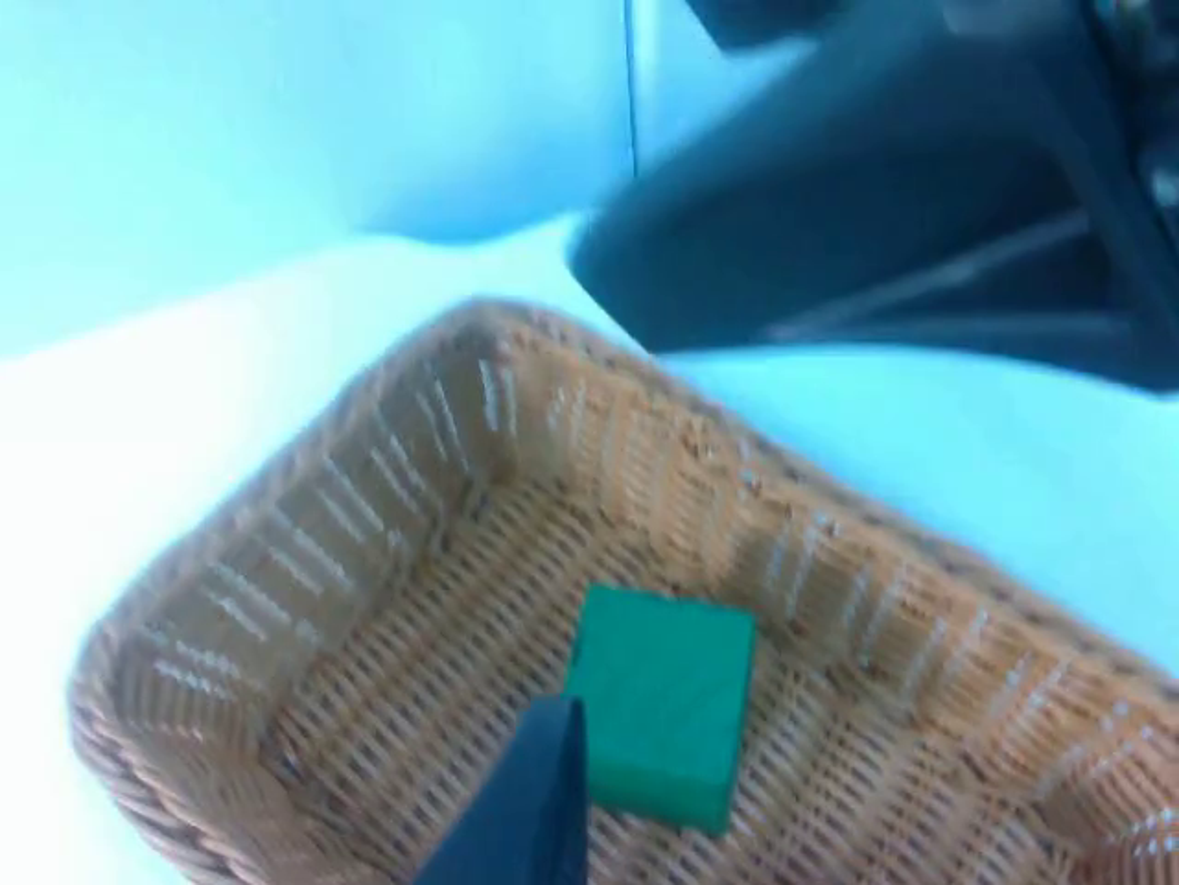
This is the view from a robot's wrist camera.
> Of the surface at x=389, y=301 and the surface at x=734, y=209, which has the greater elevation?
The surface at x=734, y=209 is higher.
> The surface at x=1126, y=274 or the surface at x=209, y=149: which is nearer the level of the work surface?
It's the surface at x=209, y=149.
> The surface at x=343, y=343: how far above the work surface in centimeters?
It's 0.0 cm up.
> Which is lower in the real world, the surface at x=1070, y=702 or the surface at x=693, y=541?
It's the surface at x=693, y=541.
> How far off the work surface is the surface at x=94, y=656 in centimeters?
It's 6.5 cm up.
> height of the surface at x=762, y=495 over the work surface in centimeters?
It's 5.8 cm up.
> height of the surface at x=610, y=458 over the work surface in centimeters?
Its height is 3.5 cm.
